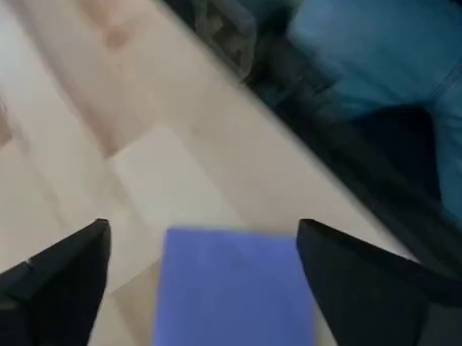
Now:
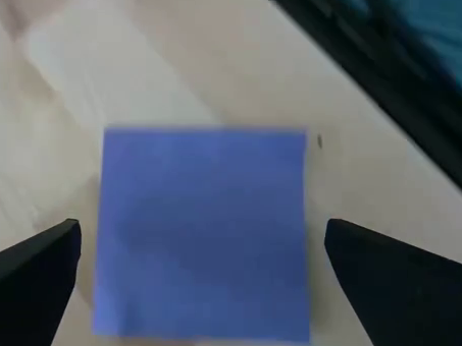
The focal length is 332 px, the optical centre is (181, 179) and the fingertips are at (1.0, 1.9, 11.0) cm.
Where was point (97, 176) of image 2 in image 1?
[159, 261]
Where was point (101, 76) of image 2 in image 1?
[163, 188]
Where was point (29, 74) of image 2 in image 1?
[114, 184]
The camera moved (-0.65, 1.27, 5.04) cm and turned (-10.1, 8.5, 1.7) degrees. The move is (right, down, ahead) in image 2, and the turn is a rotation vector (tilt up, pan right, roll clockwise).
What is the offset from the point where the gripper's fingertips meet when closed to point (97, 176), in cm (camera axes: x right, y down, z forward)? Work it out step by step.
Same point in image 1: (159, 261)
Lens distortion: small
Without the rotation = (159, 261) rotated by (10.1, -8.5, -1.7) degrees = (111, 203)
Shift in y = 203 - 176 = 27 px
Pixels from centre = 203 - 179 = 24 px
Depth = (focal length * move down - pixels from centre * move ahead) / shift = (332 * 1.27 - 24 * 5.04) / 27 = (421.64 - 120.96) / 27 = 300.68 / 27 = 11.1 cm
Right of the camera = (x - centre x) * depth / focal length = (97 - 181) * 11.1 / 332 = -2.8 cm
Down from the camera = (y - centre y) * depth / focal length = (176 - 179) * 11.1 / 332 = -0.1 cm
Offset = (right, down, depth) - fingertips = (-2.8, -0.1, 11.1) - (1.0, 1.9, 11.0) = (-3.8, -2.0, 0.1) cm
Would the fingertips close on that exact spot? no
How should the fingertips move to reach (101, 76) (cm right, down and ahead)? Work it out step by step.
Same point in image 1: (163, 188)
Lens distortion: small
Without the rotation = (163, 188) rotated by (10.1, -8.5, -1.7) degrees = (112, 130)
Shift in y = 130 - 76 = 54 px
Pixels from centre = 130 - 179 = -49 px
Depth = (focal length * move down - pixels from centre * move ahead) / shift = (332 * 1.27 - (-49) * 5.04) / 54 = (421.64 - (-246.96)) / 54 = 668.6 / 54 = 12.4 cm
Right of the camera = (x - centre x) * depth / focal length = (101 - 181) * 12.4 / 332 = -3.0 cm
Down from the camera = (y - centre y) * depth / focal length = (76 - 179) * 12.4 / 332 = -3.8 cm
Offset = (right, down, depth) - fingertips = (-3.0, -3.8, 12.4) - (1.0, 1.9, 11.0) = (-4.0, -5.7, 1.4) cm
Would the fingertips close on that exact spot? no
